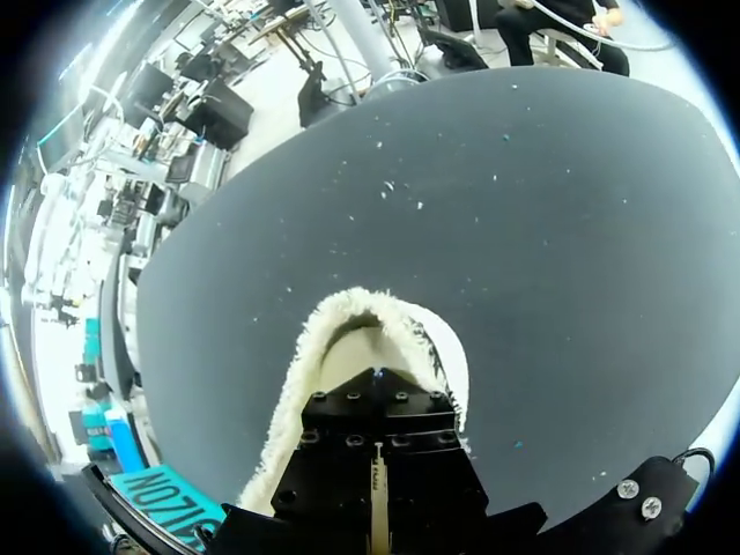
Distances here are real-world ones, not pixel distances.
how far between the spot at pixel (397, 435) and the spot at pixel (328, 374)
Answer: 0.043 metres
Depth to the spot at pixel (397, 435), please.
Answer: 0.070 metres
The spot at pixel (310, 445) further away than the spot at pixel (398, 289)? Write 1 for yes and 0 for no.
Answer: 0
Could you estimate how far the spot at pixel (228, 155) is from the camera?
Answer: 1.462 metres
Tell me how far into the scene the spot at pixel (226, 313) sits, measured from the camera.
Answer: 0.177 metres
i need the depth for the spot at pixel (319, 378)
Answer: 0.097 metres
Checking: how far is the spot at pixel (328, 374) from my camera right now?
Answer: 0.102 metres
